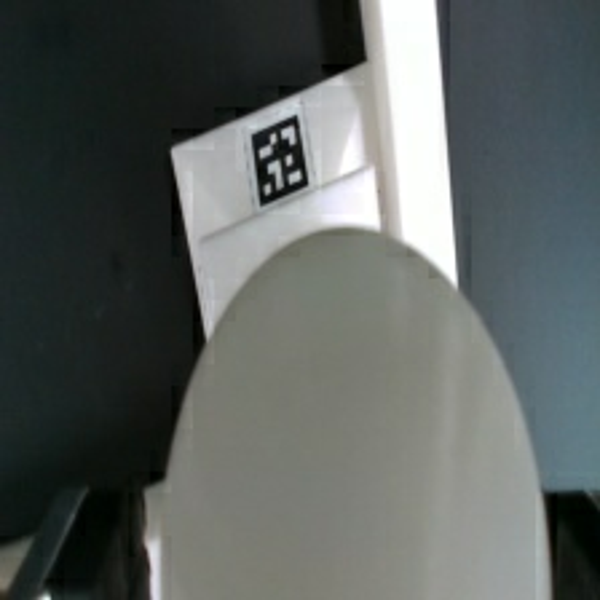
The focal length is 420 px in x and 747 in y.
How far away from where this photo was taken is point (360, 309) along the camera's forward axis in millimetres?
68

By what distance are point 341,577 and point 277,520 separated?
0.034ft

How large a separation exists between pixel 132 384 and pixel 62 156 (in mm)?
63

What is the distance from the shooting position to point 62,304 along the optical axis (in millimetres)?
188

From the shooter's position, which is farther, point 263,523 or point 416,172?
point 416,172

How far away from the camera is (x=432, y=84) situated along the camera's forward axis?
15.7 cm

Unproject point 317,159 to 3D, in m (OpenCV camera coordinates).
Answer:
(0.005, -0.031, 0.171)

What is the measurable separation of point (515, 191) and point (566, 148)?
0.085 feet

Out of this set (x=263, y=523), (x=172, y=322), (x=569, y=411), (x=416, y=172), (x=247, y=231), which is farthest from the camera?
(x=569, y=411)

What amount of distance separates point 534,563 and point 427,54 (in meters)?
0.12

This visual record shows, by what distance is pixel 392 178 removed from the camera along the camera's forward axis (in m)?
0.17

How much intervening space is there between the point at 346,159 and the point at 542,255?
0.10 metres

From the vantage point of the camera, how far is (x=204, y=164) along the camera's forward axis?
0.17 m

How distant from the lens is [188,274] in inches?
7.52

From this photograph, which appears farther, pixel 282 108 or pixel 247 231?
pixel 282 108

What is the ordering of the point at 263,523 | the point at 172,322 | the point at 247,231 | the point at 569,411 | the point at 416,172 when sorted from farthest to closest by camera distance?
the point at 569,411, the point at 172,322, the point at 416,172, the point at 247,231, the point at 263,523

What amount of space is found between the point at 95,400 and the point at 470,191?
0.18 metres

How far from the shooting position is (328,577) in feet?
0.20

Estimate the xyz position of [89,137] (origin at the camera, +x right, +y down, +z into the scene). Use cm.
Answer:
(-9.1, -3.7, 17.9)

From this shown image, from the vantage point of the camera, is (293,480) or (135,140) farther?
(135,140)

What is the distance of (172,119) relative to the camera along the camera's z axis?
0.594 feet

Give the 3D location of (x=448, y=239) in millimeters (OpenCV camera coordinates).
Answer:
(57, -12, 167)

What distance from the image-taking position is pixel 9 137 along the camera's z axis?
17.7 cm
